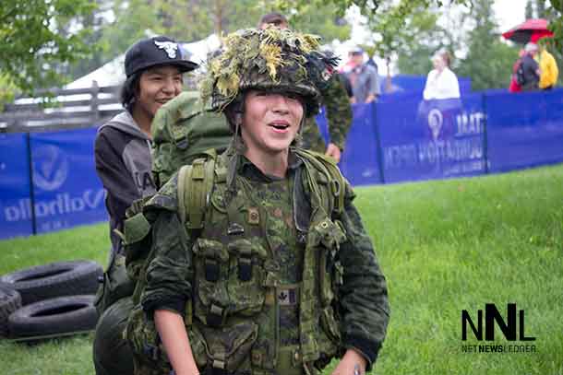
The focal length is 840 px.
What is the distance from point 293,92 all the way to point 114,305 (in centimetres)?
167

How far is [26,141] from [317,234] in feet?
36.6

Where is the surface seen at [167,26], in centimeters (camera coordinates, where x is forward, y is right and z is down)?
(3172, -428, -607)

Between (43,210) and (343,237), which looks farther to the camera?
(43,210)

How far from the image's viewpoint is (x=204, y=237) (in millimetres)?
2973

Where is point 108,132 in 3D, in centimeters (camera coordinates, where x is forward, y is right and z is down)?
(465, -95, -30)

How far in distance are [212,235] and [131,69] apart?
6.45ft

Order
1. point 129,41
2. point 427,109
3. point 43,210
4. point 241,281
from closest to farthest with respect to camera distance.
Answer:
1. point 241,281
2. point 43,210
3. point 427,109
4. point 129,41

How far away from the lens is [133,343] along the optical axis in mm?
3133

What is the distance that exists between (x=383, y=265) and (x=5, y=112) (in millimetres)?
18807

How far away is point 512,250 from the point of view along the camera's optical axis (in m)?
7.14

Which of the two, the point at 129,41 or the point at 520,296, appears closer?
the point at 520,296

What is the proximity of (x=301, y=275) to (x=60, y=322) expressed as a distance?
4354 millimetres

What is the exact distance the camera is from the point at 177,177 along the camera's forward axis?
3008 millimetres

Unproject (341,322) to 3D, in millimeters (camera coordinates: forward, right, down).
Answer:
(3178, 227, 507)

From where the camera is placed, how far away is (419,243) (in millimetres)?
7996

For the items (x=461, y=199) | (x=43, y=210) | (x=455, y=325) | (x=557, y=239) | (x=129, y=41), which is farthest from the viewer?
(x=129, y=41)

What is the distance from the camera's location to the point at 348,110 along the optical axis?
25.9 ft

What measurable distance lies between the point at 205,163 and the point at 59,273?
552 centimetres

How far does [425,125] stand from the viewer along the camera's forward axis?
53.1ft

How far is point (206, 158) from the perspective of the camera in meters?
3.15

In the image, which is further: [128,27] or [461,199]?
[128,27]

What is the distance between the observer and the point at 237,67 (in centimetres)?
304
